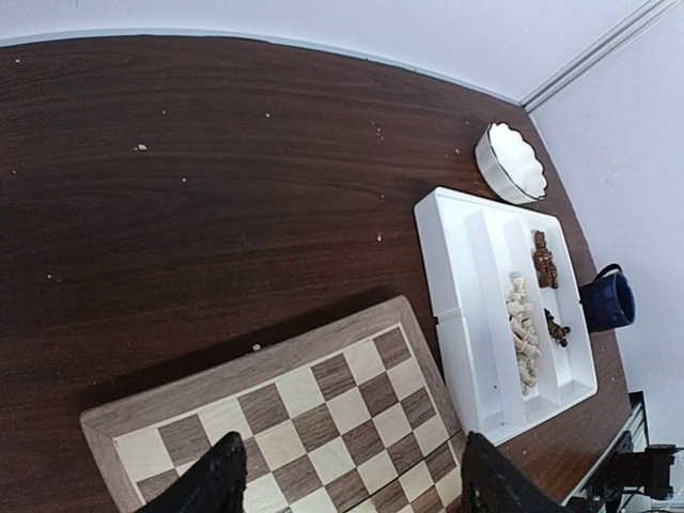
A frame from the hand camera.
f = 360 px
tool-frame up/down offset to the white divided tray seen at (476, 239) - Down 0.058 metres.
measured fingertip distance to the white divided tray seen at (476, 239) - 0.374 metres.
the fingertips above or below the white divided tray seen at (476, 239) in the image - Below.
